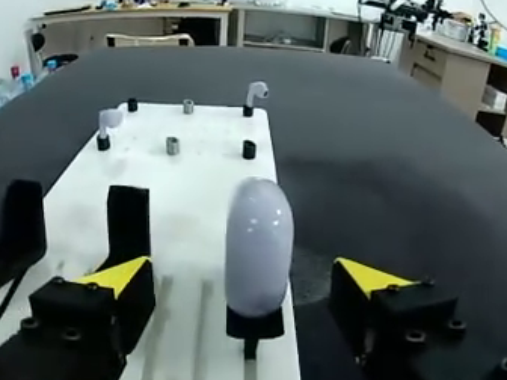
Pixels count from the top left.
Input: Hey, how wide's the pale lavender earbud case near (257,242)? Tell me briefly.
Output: 0.8 in
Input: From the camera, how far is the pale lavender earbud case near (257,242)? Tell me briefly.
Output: It's roughly 3.8 in from the lens.
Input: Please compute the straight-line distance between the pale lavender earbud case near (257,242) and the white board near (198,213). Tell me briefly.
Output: Best guess: 3.8 in.
